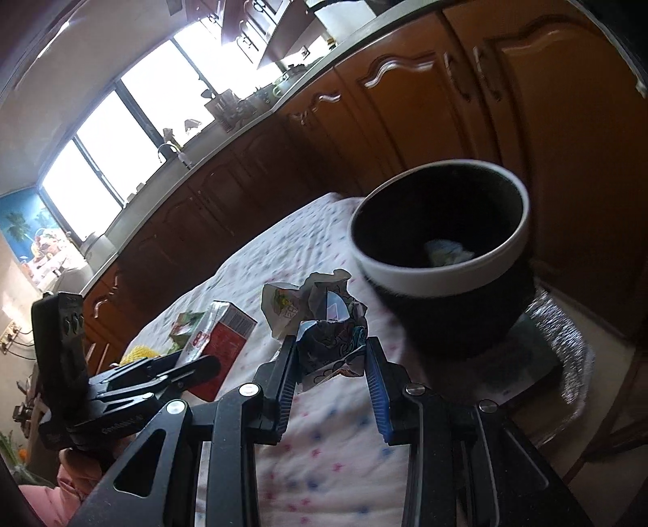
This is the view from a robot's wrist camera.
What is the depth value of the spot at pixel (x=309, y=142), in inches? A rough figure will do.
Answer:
50in
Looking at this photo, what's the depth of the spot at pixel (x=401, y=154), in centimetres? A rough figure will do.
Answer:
71cm
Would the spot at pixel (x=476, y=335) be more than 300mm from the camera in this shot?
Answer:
No
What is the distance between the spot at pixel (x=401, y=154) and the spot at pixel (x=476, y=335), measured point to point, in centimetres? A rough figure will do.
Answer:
67cm
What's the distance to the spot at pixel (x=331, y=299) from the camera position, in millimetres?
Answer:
133mm
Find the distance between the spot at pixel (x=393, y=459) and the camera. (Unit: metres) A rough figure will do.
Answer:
0.12m
